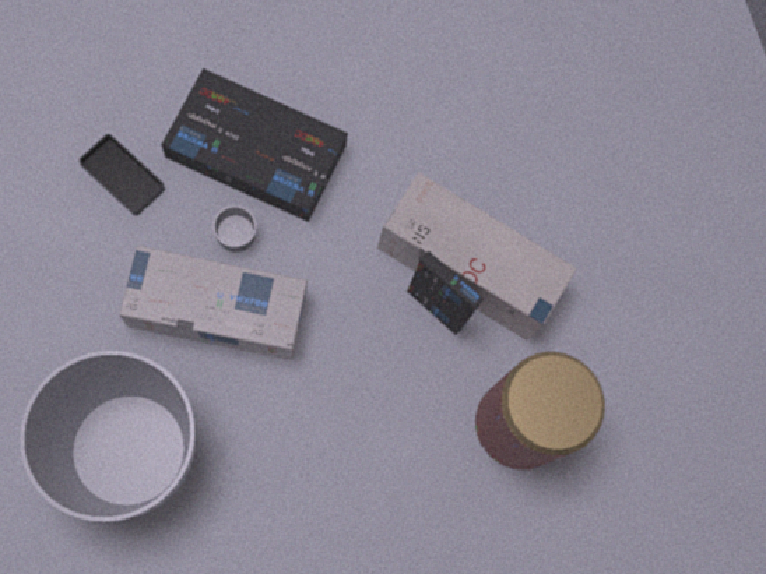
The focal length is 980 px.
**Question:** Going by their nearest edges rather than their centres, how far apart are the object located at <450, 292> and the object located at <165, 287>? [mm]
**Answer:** about 82 mm

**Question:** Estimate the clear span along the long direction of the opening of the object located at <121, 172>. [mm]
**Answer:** about 63 mm

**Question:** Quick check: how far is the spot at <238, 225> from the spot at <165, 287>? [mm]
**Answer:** about 90 mm

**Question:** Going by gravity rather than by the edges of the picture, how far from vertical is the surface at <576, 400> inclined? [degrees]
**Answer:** about 90 deg

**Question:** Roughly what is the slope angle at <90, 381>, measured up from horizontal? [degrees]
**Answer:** about 81 deg

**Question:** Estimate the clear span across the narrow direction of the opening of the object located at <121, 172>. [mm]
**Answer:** about 32 mm

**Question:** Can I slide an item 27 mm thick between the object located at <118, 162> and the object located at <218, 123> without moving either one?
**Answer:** no

